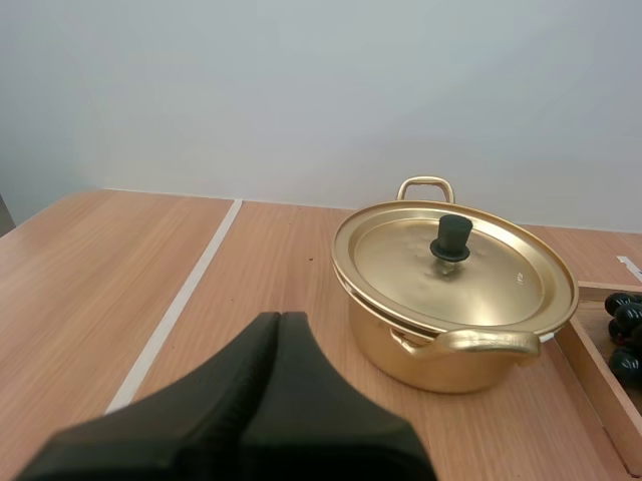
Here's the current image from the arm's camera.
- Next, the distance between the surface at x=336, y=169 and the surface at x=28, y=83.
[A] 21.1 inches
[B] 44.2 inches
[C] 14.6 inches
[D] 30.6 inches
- C
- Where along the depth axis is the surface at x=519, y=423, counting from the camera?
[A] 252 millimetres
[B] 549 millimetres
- A
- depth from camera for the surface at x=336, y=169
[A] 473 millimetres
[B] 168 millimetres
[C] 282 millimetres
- A
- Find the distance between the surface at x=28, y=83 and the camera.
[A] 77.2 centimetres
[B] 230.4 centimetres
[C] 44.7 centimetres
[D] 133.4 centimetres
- C
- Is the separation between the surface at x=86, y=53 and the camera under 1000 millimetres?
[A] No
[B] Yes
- B
